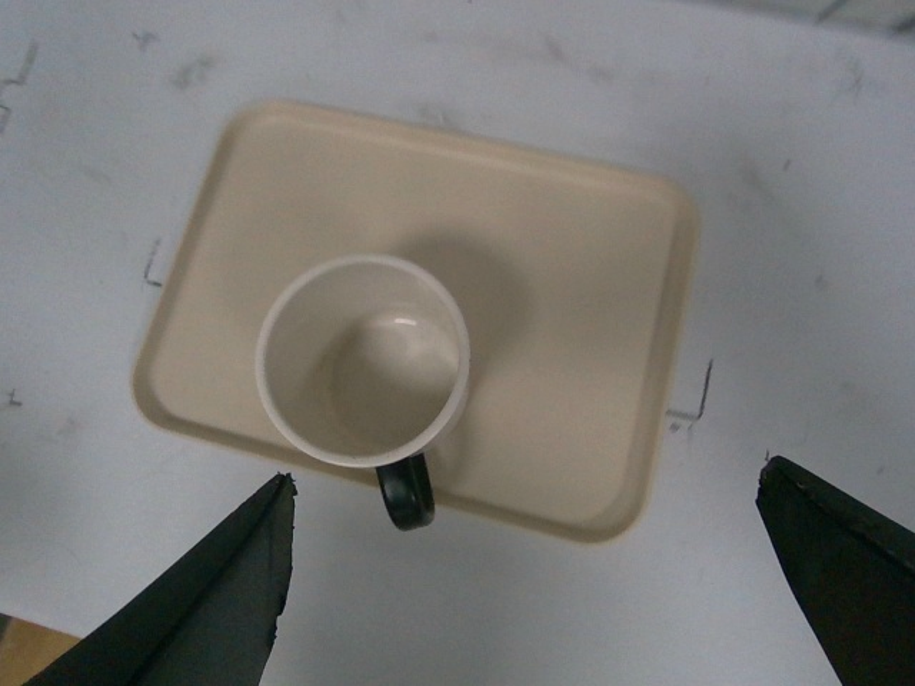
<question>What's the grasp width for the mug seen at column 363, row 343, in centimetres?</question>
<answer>Best guess: 9.3 cm.</answer>
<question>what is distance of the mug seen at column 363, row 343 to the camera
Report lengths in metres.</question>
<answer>I'd say 0.338 m.</answer>
